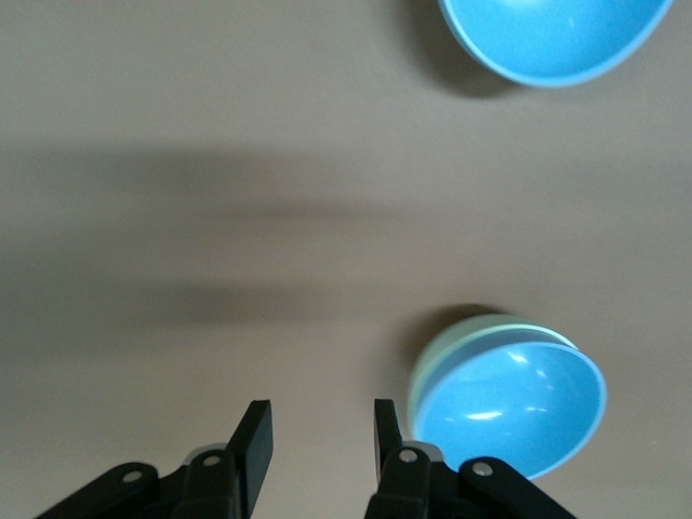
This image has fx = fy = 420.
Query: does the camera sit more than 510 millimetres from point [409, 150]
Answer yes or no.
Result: no
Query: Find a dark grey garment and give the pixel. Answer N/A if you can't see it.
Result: N/A
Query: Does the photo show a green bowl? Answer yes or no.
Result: yes
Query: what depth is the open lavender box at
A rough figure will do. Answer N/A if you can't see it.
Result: N/A
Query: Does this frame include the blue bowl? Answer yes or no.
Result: yes
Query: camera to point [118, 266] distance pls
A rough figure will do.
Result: about 297 millimetres
